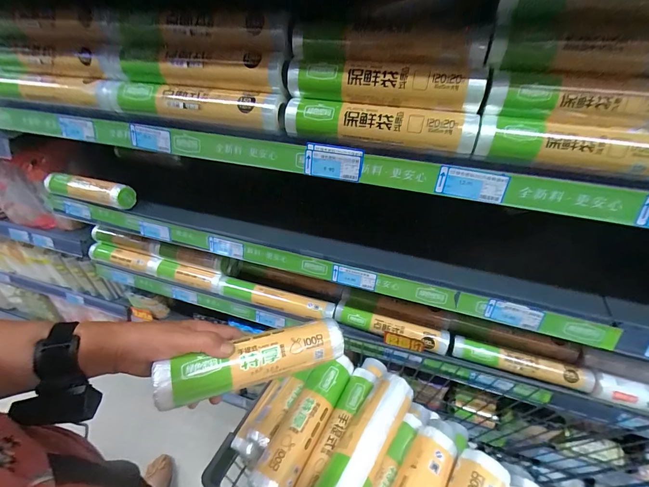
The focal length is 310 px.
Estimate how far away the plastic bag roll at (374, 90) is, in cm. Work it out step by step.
Edge pixels: (286, 75), (484, 93)
Physical size ≈ 26.1 cm
Size in the image = √((484 - 286)² + (93 - 75)²) = 199 px
Distance = focal length × physical size / size in the image = 310 × 26.1 / 199 = 40.7 cm
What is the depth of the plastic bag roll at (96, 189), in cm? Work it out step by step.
Edge pixels: (44, 180), (136, 201)
Physical size ≈ 22.5 cm
Size in the image = √((136 - 44)² + (201 - 180)²) = 94 px
Distance = focal length × physical size / size in the image = 310 × 22.5 / 94 = 74.2 cm
